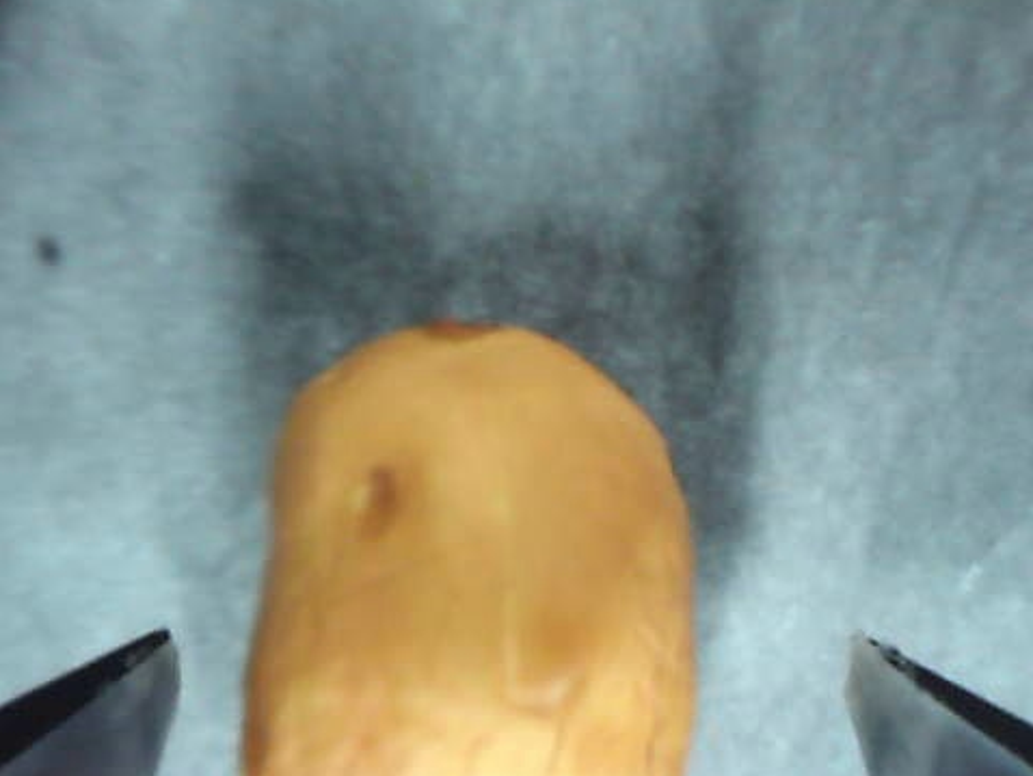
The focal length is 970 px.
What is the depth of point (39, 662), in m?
0.168
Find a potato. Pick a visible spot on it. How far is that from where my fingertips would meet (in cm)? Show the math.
Where the fingertips would meet: pixel (532, 658), depth: about 13.4 cm
Potato: pixel (467, 647), depth: about 10.0 cm
Forward = object depth - fingertip depth = 10.0 - 13.4 = -3.4 cm
Right of the fingertips: about -0.7 cm
Down from the fingertips: about -0.8 cm
Total distance = sqrt(forward^2 + right^2 + down^2) = sqrt((-3.4)^2 + (-0.7)^2 + (-0.8)^2) = 3.6 cm
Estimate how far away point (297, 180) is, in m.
0.143
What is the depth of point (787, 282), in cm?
14.2
